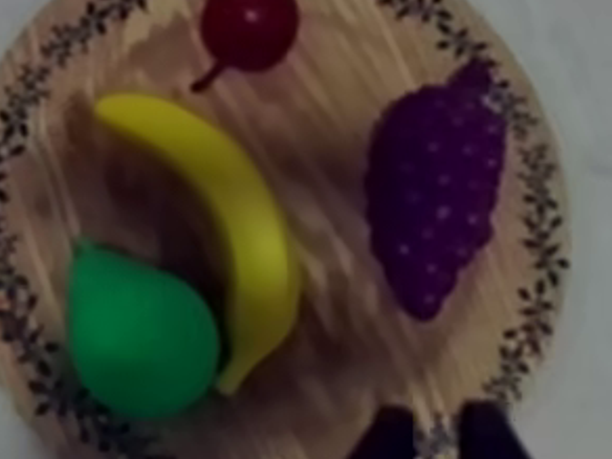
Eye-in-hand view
<question>please estimate depth for the spot at pixel (478, 177)
[centimeters] Number only.</question>
<answer>36.7</answer>
<question>Estimate the distance between the camera and the spot at pixel (137, 447). [centimeters] Number only.</question>
<answer>35.9</answer>
<question>How far away from the viewer does the spot at pixel (204, 453) sit? [centimeters] Number only.</question>
<answer>36.5</answer>
<question>How far away from the viewer does the spot at pixel (214, 208) sit? [centimeters] Number only.</question>
<answer>36.2</answer>
<question>From the camera, how far is the spot at pixel (520, 110)? [centimeters] Number only.</question>
<answer>42.1</answer>
<question>How far does the camera sit from the spot at pixel (328, 254)? [centimeters] Number only.</question>
<answer>39.8</answer>
<question>distance between the spot at pixel (602, 7) and the spot at pixel (204, 453)? [centimeters] Number only.</question>
<answer>33.6</answer>
<question>the depth at the spot at pixel (602, 7)? [centimeters] Number only.</question>
<answer>45.2</answer>
